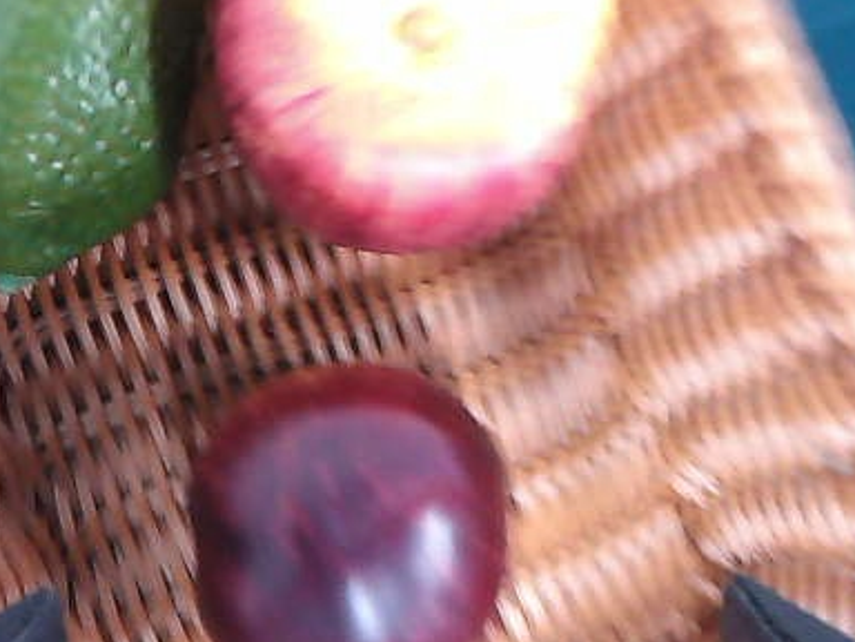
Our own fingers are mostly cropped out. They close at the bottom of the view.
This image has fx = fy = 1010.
Find: distance between gripper tips and the plum. Answer in cm. Digits only.
3.6
What is the forward (approach-axis) distance from the jaw tips to the basket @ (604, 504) in cm? Digits only.
9.7
how far left-right is the basket relative to the hand
Answer in cm. Digits only. Positive means right.
+4.6
